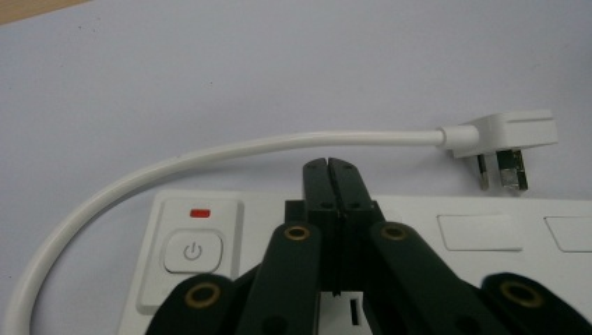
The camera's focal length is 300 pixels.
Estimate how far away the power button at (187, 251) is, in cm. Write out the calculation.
Actual size ≈ 1.8 cm
Endpoints: (165, 251), (221, 251)
Size in pixels = 221 - 165 = 56 px
Distance = focal length × actual size / size in pixels = 300 × 1.8 / 56 = 9.6 cm
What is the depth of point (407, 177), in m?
0.154
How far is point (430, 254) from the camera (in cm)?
6.3
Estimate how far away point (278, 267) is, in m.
0.060
